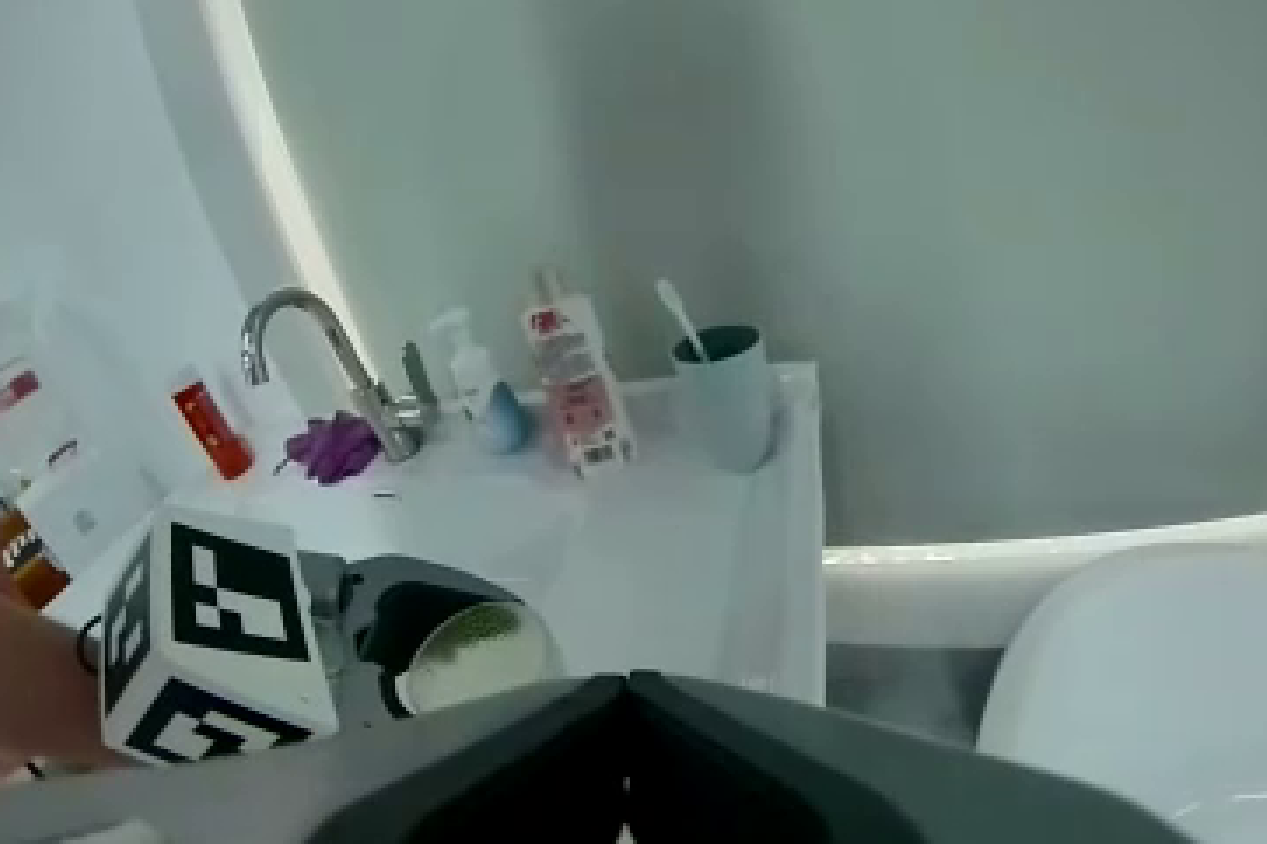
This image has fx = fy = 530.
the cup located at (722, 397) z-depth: 0.444 metres
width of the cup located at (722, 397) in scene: 0.086 metres
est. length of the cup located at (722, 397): 0.133 metres
